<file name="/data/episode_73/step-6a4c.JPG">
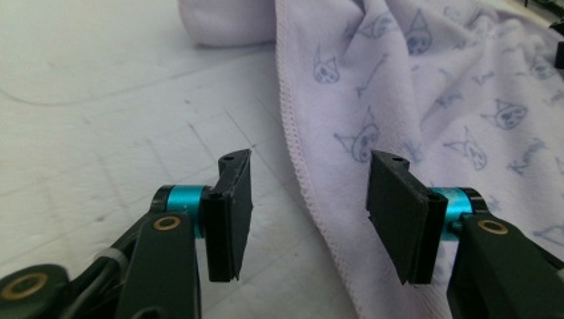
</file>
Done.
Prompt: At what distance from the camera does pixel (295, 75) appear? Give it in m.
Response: The camera is 0.140 m from pixel (295, 75).

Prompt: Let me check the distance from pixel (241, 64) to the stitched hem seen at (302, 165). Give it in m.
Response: Around 0.091 m.

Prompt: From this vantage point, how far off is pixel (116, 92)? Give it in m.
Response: I'd say 0.136 m.

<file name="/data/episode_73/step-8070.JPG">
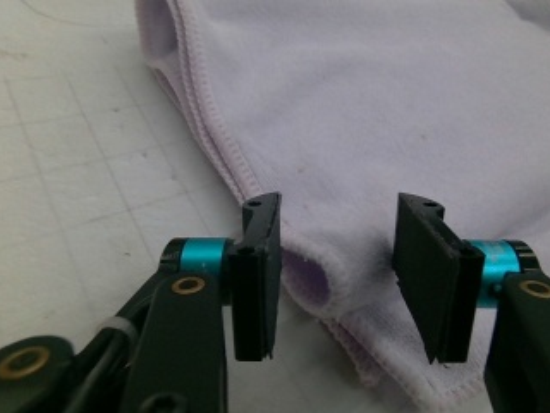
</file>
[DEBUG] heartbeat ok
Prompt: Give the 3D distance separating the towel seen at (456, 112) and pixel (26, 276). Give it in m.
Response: It comes to 0.217 m.

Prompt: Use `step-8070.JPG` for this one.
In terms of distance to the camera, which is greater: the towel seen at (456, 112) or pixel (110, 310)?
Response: Looks like the towel seen at (456, 112).

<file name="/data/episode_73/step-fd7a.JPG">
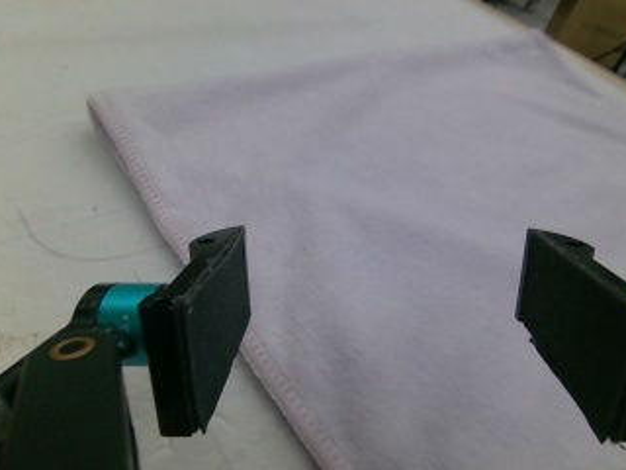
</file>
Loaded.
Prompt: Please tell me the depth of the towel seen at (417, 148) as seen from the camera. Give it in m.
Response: Maybe 0.243 m.

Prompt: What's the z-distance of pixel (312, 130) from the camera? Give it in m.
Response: 0.236 m from the camera.

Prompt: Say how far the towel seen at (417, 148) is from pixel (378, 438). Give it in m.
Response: Looks like 0.166 m.

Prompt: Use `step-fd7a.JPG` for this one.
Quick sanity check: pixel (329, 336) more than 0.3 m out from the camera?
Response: no

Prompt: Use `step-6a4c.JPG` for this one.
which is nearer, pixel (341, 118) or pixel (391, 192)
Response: It looks like pixel (391, 192) is nearer.

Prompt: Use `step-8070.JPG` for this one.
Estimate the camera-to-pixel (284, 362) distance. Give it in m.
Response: 0.110 m.

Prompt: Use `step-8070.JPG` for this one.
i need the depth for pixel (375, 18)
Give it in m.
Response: Roughly 0.231 m.

